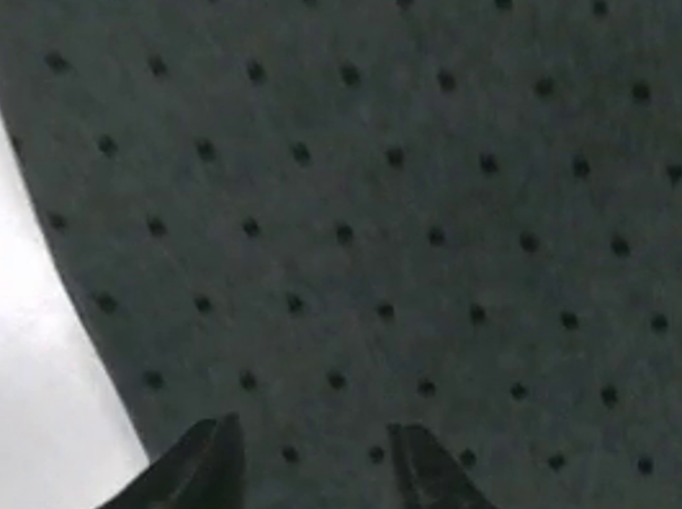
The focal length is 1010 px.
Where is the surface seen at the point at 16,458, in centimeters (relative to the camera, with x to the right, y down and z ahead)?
(-8.4, 5.3, 25.8)

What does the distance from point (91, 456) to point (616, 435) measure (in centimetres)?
15.4

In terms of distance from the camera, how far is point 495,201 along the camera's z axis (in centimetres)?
23.6

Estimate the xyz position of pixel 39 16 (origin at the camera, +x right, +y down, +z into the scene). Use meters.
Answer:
(-0.069, -0.054, 0.235)

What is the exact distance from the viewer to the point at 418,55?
0.232 metres

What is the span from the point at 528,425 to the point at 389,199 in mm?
65

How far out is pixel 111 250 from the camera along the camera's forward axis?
0.242 m

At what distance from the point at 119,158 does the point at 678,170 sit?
0.130 meters

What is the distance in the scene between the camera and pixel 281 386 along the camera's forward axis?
24.4cm

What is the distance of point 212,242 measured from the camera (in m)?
0.240

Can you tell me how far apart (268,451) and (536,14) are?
12.1 cm

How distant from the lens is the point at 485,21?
0.755 feet

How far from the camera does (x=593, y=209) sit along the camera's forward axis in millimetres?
235

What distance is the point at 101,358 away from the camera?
247 millimetres

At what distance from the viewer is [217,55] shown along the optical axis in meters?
0.233

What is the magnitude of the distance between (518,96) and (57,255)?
11.5cm

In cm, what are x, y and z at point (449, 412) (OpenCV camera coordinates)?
(2.6, 3.9, 24.4)

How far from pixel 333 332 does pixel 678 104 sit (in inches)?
3.75
